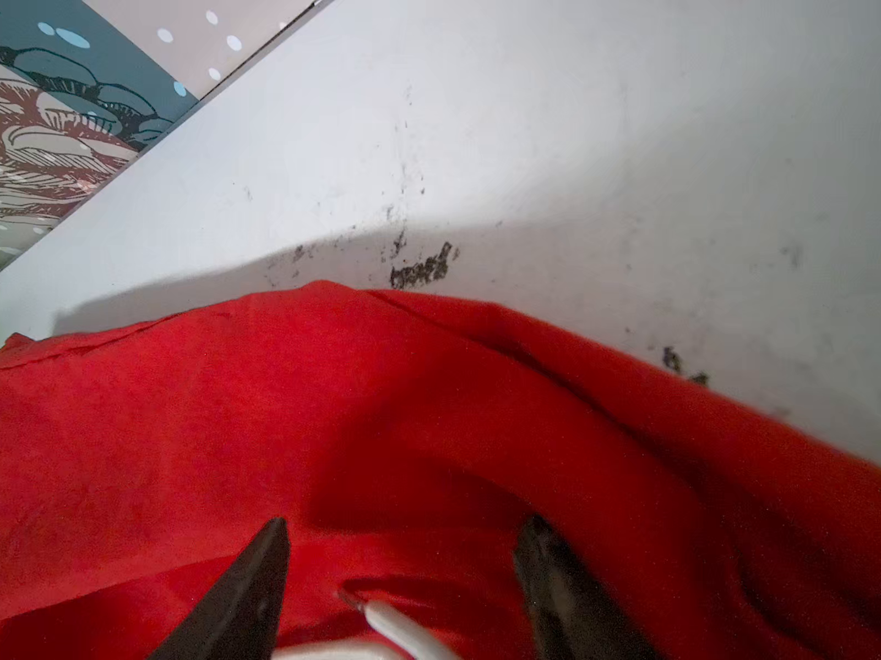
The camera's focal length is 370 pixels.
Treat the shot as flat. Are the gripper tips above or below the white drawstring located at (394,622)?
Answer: above
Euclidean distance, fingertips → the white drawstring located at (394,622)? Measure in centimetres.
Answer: ~3 centimetres
